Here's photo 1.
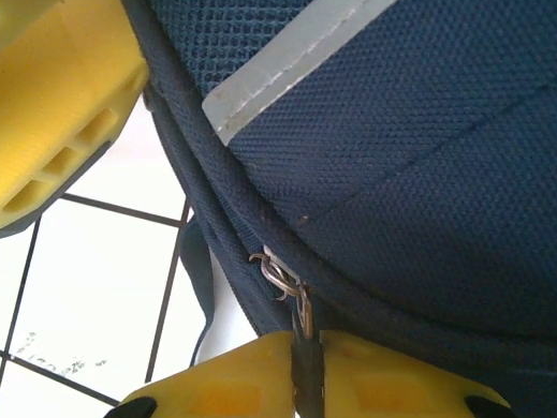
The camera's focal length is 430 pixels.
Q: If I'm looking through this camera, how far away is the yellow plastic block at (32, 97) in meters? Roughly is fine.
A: The camera is separated from the yellow plastic block at (32, 97) by 0.09 meters.
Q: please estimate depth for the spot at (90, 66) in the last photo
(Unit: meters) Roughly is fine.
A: Measured from the camera, the spot at (90, 66) in the last photo is 0.09 meters away.
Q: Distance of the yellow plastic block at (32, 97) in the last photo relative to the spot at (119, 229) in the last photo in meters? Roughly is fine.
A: A string stretched from the spot at (119, 229) in the last photo to the yellow plastic block at (32, 97) in the last photo would measure 0.16 meters.
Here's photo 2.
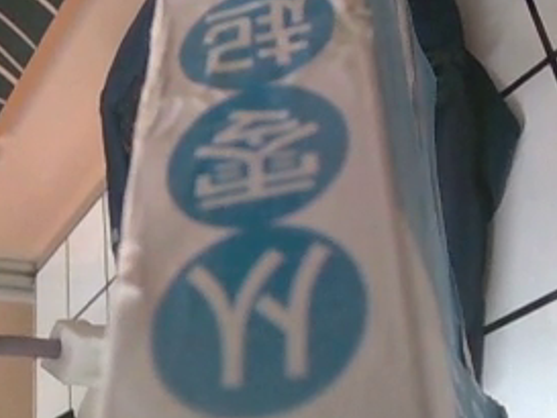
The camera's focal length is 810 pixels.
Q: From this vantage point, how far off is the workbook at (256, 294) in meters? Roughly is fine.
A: The workbook at (256, 294) is at a depth of 0.06 meters.
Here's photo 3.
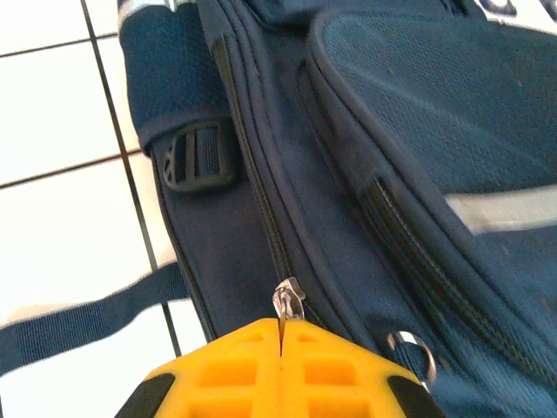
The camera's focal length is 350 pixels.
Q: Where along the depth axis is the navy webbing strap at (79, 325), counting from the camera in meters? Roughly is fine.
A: Seen from the camera, the navy webbing strap at (79, 325) lies at a depth of 0.20 meters.
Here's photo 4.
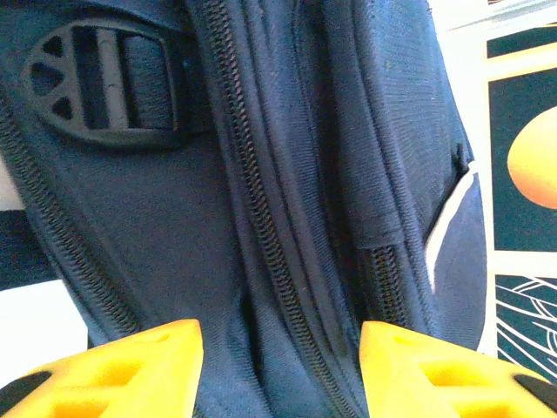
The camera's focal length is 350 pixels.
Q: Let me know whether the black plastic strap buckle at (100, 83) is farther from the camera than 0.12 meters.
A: no
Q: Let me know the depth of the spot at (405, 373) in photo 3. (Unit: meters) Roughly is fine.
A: The camera is separated from the spot at (405, 373) in photo 3 by 0.06 meters.
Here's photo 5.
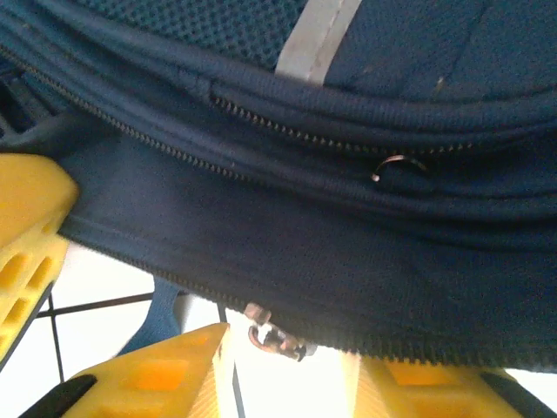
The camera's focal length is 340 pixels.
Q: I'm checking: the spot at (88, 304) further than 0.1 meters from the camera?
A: yes
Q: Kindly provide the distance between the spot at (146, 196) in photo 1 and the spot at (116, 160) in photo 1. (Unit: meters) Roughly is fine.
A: The segment joining the spot at (146, 196) in photo 1 and the spot at (116, 160) in photo 1 has a length of 0.03 meters.
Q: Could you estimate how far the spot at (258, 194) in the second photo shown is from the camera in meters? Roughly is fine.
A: Along the camera's viewing axis, the spot at (258, 194) in the second photo shown is 0.07 meters out.
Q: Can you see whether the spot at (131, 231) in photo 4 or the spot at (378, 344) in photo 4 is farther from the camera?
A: Between the spot at (131, 231) in photo 4 and the spot at (378, 344) in photo 4, the more distant from the lens is the spot at (131, 231) in photo 4.
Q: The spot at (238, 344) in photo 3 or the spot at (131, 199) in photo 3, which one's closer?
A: Between the spot at (131, 199) in photo 3 and the spot at (238, 344) in photo 3, the one more in the foreground is the spot at (238, 344) in photo 3.
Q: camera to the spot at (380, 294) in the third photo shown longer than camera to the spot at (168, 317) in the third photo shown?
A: no
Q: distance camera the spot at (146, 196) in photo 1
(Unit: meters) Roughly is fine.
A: Seen from the camera, the spot at (146, 196) in photo 1 lies at a depth of 0.24 meters.
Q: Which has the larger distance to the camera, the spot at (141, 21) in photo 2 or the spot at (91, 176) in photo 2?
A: Between the spot at (141, 21) in photo 2 and the spot at (91, 176) in photo 2, the one lying at greater depth is the spot at (91, 176) in photo 2.
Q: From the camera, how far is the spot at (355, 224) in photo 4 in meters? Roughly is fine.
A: Looking through the camera, the spot at (355, 224) in photo 4 is about 0.10 meters away.
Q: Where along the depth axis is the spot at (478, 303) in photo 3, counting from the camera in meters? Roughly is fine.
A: From where the picture was taken, the spot at (478, 303) in photo 3 is about 0.07 meters away.
